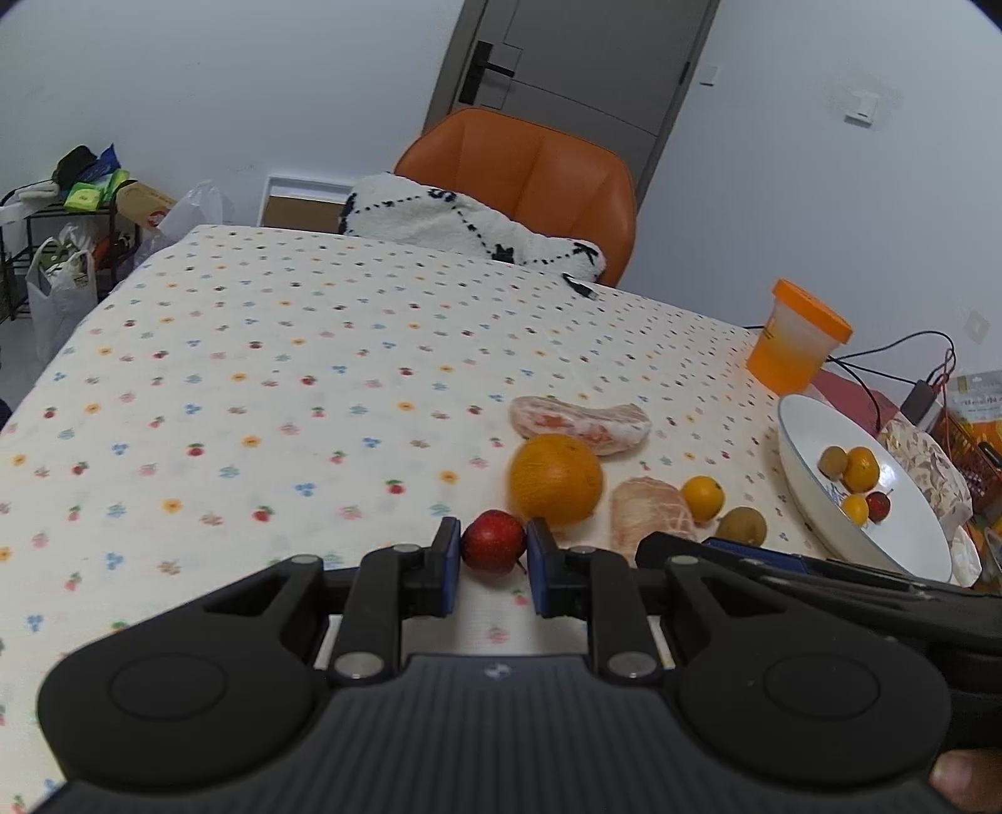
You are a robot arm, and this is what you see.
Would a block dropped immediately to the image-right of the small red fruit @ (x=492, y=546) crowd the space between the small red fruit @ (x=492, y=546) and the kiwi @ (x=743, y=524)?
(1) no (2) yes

2

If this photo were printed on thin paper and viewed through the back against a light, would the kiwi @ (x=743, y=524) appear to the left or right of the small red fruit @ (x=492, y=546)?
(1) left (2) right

1

